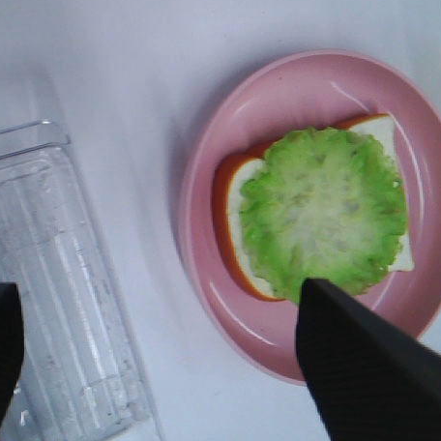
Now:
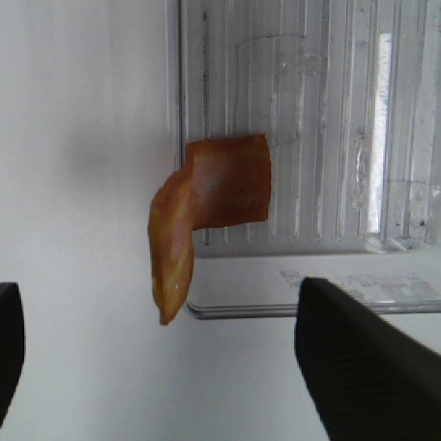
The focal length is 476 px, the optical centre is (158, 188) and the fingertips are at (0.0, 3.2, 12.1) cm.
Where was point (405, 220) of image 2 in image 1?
[113, 408]
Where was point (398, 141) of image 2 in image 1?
[84, 355]
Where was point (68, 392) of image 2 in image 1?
out of view
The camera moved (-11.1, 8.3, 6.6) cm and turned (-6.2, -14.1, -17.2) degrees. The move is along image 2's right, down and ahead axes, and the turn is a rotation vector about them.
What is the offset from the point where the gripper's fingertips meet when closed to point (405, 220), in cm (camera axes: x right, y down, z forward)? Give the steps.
Same point in image 1: (113, 408)
Lens distortion: small
Corrected for the turn = (113, 408) rotated by (6.2, 14.1, 17.2) degrees = (176, 343)
Shift in x = 176 − 405 = -229 px
Pixels from centre = 176 − 158 = 18 px
Depth = (focal length × move right − pixels from centre × move ahead) / shift = (476 × (-11.1) − 18 × 6.6) / (-229) = (-5283.6 − 118.8) / (-229) = -5402.4 / (-229) = 23.6 cm
Right of the camera ≈ 12.1 cm
Down from the camera ≈ 1.5 cm
From the fingertips = (right, down, depth) − fingertips = (12.1, 1.5, 23.6) − (0.0, 3.2, 12.1) = (12.1, -1.7, 11.5) cm
Between the fingers? no
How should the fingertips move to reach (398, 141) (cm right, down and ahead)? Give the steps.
Same point in image 1: (84, 355)
Lens distortion: small
Corrected for the turn = (84, 355) rotated by (6.2, 14.1, 17.2) degrees = (164, 286)
Shift in x = 164 − 398 = -234 px
Pixels from centre = 164 − 158 = 6 px
Depth = (focal length × move right − pixels from centre × move ahead) / shift = (476 × (-11.1) − 6 × 6.6) / (-234) = (-5283.6 − 39.6) / (-234) = -5323.2 / (-234) = 22.7 cm
Right of the camera ≈ 11.3 cm
Down from the camera ≈ -2.2 cm
From the fingertips = (right, down, depth) − fingertips = (11.3, -2.2, 22.7) − (0.0, 3.2, 12.1) = (11.3, -5.4, 10.6) cm
Between the fingers? no
